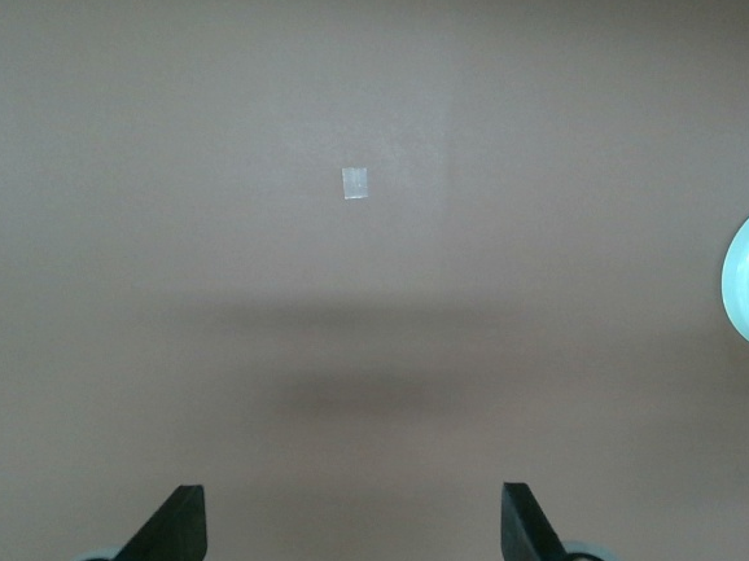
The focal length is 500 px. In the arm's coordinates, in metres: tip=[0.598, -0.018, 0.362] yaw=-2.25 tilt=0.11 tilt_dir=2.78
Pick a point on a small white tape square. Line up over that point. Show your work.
Small white tape square: pixel (353, 175)
Going straight down, the gripper lands at: (362, 295)
Gap right in the image ≈ -0.006 m
Gap up in the image ≈ 0.124 m
Image right, in the arm's axes = (cos(yaw), sin(yaw)) = (cos(-2.25), sin(-2.25)) = (-0.628, -0.778)
Image up, in the arm's axes = (-sin(yaw), cos(yaw)) = (0.778, -0.628)
Move = gap right × image right + gap up × image up = -0.006 × (-0.628, -0.778) + 0.124 × (0.778, -0.628) = (0.100, -0.073) m
Goal = tip + move = (0.598, -0.018) + (0.100, -0.073) = (0.698, -0.091) m
Length of the move = √(0.100² + (-0.073)²) = 0.124 m
Lined up to begin with (within 0.02 m)? 0.124 ≥ 0.02, so no
